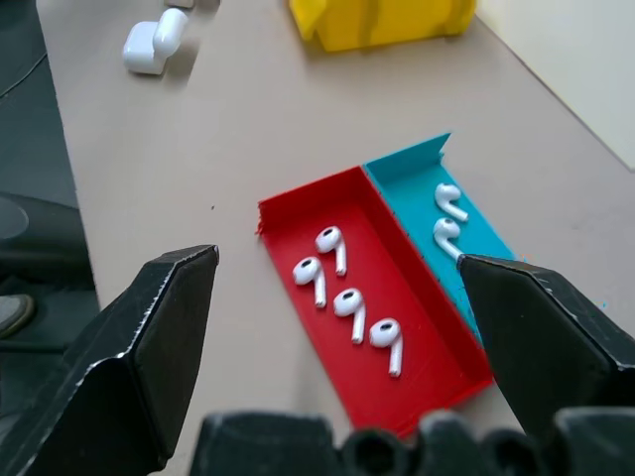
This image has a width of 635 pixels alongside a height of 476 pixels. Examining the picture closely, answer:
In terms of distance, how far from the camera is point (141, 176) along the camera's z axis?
27.1 cm

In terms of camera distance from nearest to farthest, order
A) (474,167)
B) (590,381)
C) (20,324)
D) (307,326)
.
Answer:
(590,381), (307,326), (474,167), (20,324)

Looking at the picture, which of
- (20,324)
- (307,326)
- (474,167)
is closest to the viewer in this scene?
(307,326)

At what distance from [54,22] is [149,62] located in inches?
4.76

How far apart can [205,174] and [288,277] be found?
0.097m

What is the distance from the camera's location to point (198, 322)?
0.284 ft

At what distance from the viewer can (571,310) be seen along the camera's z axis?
66 mm

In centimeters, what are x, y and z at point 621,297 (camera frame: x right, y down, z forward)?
(19.5, 3.7, 24.3)

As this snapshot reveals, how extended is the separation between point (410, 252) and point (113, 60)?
29.1cm

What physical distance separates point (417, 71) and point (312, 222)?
18.3cm

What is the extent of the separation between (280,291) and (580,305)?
0.185 meters

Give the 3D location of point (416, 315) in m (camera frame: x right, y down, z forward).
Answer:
(0.063, 0.047, 0.234)

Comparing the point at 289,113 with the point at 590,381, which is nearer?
the point at 590,381

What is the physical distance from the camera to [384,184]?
0.278 meters

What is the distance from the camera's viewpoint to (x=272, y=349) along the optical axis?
0.220m

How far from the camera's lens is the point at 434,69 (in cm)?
34.4

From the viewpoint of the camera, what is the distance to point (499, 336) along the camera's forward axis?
0.276 feet

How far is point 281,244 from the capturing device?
0.829ft

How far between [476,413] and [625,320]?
0.382ft

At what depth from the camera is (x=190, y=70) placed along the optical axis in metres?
0.326

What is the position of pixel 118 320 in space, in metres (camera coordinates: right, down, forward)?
(-0.031, 0.013, 0.062)

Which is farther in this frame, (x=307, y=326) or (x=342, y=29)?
(x=342, y=29)

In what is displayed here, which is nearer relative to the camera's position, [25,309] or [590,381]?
[590,381]
